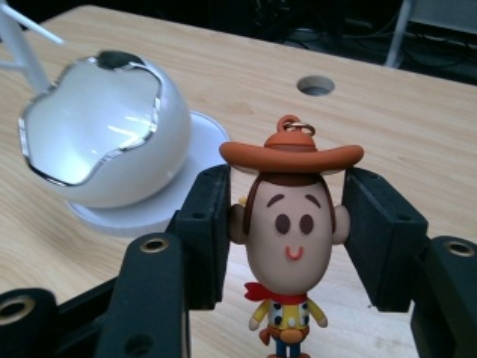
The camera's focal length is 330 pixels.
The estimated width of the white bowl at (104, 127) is 120 millimetres.
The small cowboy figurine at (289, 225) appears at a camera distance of 87 millimetres.
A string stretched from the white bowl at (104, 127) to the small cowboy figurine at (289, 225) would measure 264 millimetres.
